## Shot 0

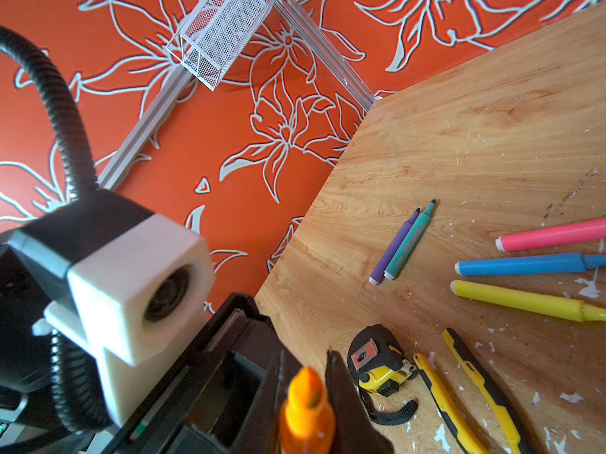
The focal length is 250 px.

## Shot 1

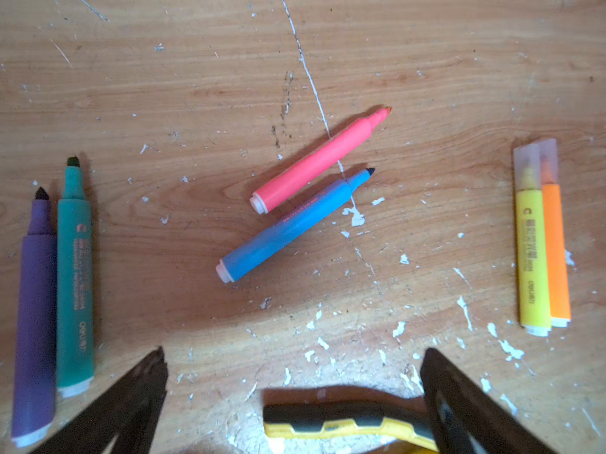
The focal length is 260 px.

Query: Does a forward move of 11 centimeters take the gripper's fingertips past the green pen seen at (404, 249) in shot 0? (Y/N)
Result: N
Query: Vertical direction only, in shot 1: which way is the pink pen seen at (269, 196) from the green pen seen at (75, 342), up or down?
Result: up
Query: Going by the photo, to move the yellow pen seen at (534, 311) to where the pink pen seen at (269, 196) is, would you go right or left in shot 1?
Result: left
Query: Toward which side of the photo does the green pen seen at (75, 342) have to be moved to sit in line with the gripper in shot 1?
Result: right
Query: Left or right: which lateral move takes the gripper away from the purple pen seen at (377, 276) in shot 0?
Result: left
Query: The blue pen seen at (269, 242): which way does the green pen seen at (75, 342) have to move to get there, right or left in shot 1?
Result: right
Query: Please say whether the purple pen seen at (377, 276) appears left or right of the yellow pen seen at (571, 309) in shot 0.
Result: left
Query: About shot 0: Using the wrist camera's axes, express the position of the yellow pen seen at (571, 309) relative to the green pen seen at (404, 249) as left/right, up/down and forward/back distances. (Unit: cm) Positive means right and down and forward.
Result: (6, 2, -16)
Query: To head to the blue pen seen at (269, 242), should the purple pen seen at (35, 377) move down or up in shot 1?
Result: up
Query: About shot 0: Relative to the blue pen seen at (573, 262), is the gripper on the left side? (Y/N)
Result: Y
